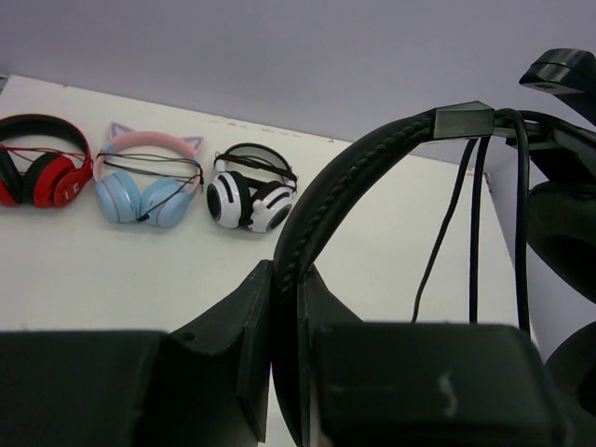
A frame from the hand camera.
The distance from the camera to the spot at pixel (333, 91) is 74.1 centimeters.
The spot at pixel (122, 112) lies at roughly 71.0 centimeters from the camera.
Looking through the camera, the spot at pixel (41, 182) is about 52.1 centimeters away.
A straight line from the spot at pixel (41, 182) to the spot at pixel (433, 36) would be 68.2 centimeters long.
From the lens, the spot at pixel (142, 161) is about 66.4 centimeters away.
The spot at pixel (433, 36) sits 64.2 centimeters from the camera.
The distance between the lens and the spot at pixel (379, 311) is 68.7 centimeters.
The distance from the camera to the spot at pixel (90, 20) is 59.3 centimeters.
